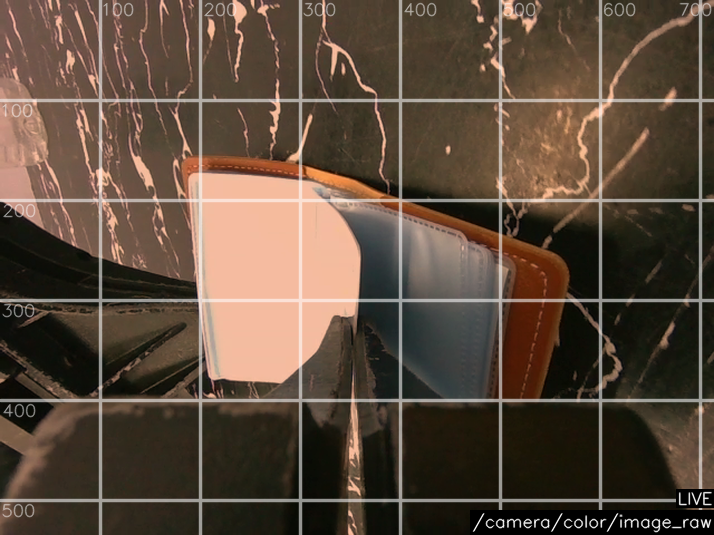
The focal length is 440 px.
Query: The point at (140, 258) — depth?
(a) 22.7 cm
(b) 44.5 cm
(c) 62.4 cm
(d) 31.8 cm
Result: (d)
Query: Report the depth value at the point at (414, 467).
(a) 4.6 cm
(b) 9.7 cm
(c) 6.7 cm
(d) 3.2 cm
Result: (d)
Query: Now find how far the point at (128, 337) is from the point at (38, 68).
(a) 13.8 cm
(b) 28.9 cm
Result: (b)
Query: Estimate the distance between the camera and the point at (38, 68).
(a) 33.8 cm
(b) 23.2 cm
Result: (a)
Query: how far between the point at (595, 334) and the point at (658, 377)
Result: 1.6 cm.
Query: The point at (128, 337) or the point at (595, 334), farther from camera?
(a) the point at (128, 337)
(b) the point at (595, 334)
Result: (a)
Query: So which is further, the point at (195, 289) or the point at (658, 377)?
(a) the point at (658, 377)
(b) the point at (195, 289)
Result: (b)
